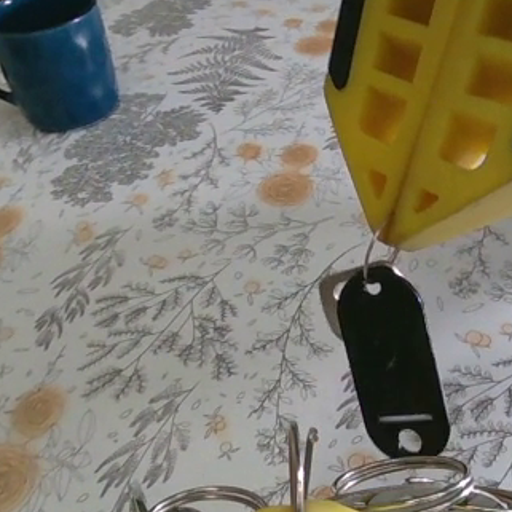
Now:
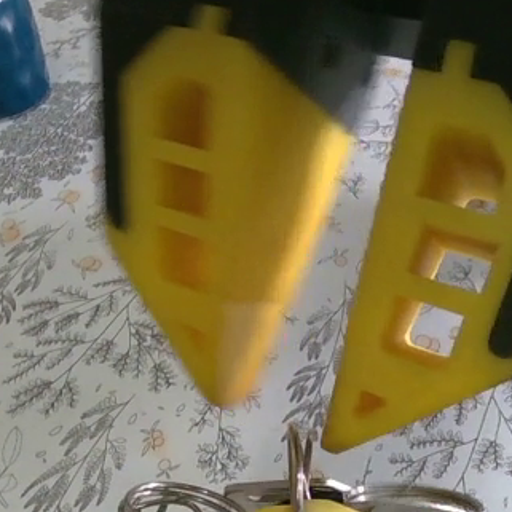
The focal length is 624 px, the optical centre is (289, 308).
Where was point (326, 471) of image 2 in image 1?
[376, 456]
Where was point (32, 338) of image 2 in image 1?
[104, 330]
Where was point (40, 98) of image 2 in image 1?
[110, 109]
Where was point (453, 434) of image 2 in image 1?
[503, 425]
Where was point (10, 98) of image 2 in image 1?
[83, 109]
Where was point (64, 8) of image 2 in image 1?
[132, 25]
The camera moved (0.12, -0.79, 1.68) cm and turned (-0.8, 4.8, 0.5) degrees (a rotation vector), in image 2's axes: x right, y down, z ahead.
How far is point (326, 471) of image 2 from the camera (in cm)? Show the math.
Same point in image 1: (376, 456)
Lens distortion: small
Corrected for the turn = (376, 456) rotated by (0.8, -4.8, -0.5) degrees = (324, 445)
Parallax in y = 445 - 471 = -26 px
Pixels from centre = 445 - 308 = 137 px
Depth = (focal length * move down - pixels from centre * move ahead) / parallax = (624 * (-0.79) - 137 * 1.68) / (-26) = (-492.96 - 230.16) / (-26) = -723.12 / (-26) = 27.8 cm
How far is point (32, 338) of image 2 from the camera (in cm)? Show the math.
Same point in image 1: (104, 330)
Lens distortion: small
Corrected for the turn = (104, 330) rotated by (0.8, -4.8, -0.5) degrees = (46, 324)
Parallax in x = 46 - 32 = 14 px
Pixels from centre = 46 - 289 = -243 px
Depth = (focal length * move right - pixels from centre * move ahead) / parallax = (624 * 0.12 - (-243) * 1.68) / 14 = (74.88 - (-408.24)) / 14 = 483.12 / 14 = 34.5 cm
